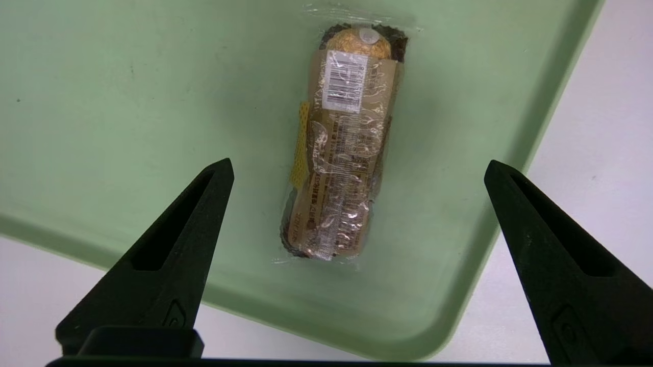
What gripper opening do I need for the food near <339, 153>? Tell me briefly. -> My estimate is 4.1 cm.
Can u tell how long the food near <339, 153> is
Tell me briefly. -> close to 11.4 cm
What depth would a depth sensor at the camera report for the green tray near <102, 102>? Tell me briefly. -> About 19.6 cm from the camera.
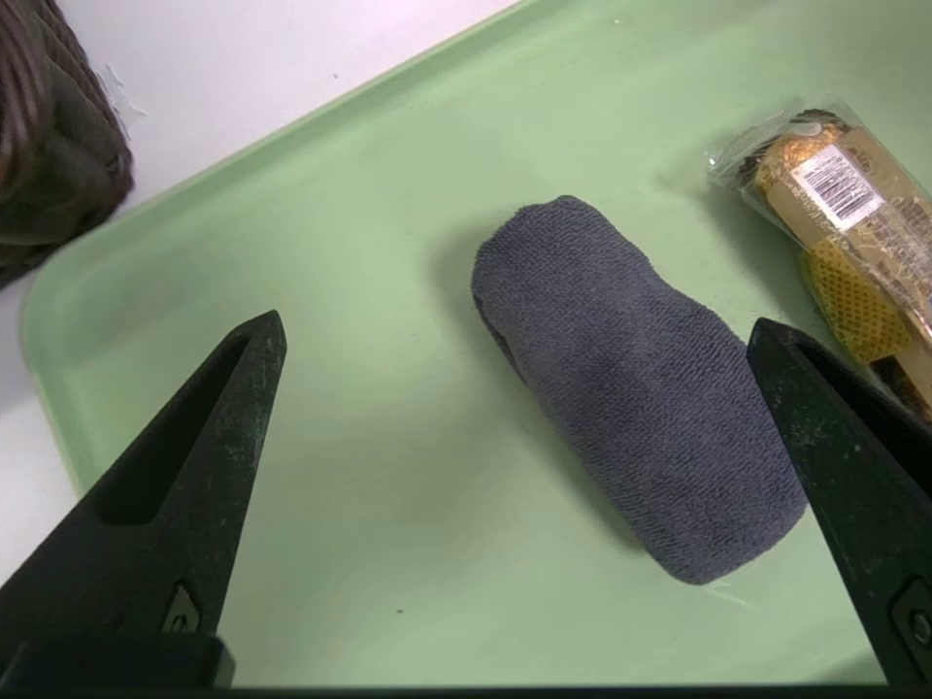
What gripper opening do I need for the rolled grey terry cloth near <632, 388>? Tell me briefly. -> My estimate is 6.0 cm.
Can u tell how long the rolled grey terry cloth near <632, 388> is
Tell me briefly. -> close to 12.0 cm
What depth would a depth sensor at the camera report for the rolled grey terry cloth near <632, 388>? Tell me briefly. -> About 17.7 cm from the camera.
